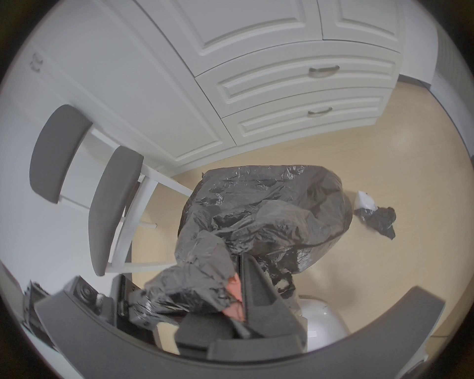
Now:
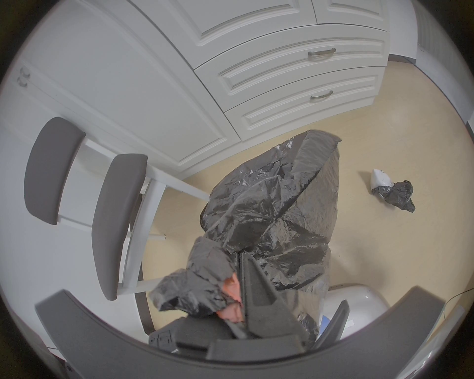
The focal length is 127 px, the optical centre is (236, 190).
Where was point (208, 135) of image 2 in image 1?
[206, 137]
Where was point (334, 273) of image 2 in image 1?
[304, 283]
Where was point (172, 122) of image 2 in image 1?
[172, 121]
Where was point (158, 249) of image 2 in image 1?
[148, 236]
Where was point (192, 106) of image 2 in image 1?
[192, 110]
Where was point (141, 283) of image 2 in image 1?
[128, 265]
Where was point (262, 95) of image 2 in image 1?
[258, 106]
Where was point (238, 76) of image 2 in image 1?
[237, 87]
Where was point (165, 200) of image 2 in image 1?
[160, 191]
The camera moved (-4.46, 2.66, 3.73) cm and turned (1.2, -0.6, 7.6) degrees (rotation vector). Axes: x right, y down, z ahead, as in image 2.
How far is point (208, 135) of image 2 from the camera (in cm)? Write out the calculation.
Same point in image 1: (206, 137)
Lens distortion: small
Without the rotation = (206, 137) rotated by (-1.2, 0.6, -7.6) degrees = (201, 145)
Disparity in y = 145 - 135 = 10 px
Pixels from centre = 145 - 190 = -45 px
Depth = (focal length · move down - pixels from centre · move ahead) / disparity = (127 · 2.66 - (-45) · 3.73) / 10 = (337.82 - (-167.85)) / 10 = 505.67 / 10 = 50.6 cm
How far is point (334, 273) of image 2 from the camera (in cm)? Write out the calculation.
Same point in image 1: (304, 283)
Lens distortion: too large to triangulate
Depth by eye ≈ 33.8 cm
